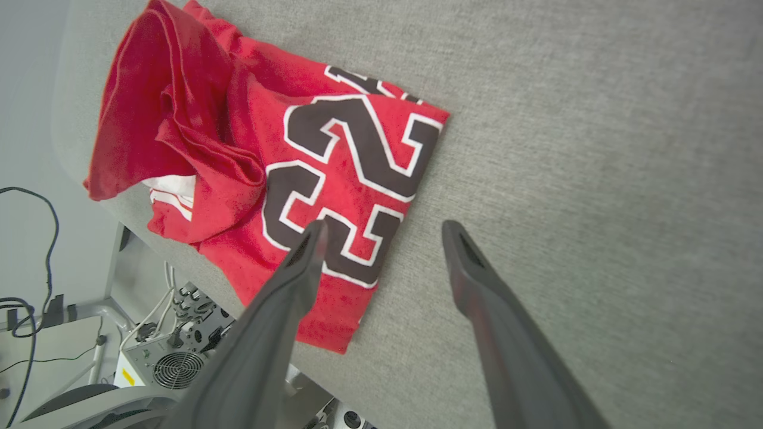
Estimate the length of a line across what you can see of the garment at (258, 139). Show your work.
True size ≈ 13.2 cm
Endpoints: (208, 258), (294, 55)
Size in the image = sqrt((294 - 208)^2 + (258 - 55)^2) = 220 px
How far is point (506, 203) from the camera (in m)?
0.133
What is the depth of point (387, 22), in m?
0.156
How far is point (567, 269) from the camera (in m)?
0.124
